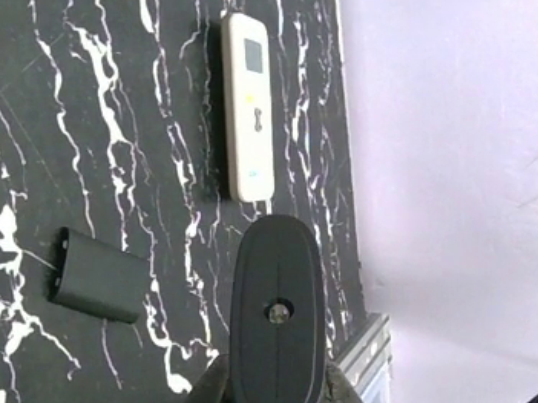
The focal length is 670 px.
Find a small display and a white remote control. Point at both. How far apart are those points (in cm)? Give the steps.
Small display: at (253, 46), depth ≈ 48.3 cm
White remote control: at (249, 97), depth ≈ 47.9 cm
Offset across the image ≈ 3.9 cm
Depth offset = 48.3 - 47.9 = 0.4 cm
Total distance = √(offset across the image² + depth offset²) = √(3.9² + 0.4²) = 3.9 cm
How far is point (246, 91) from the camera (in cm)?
47.6
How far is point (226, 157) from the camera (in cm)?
49.2
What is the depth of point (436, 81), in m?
0.745
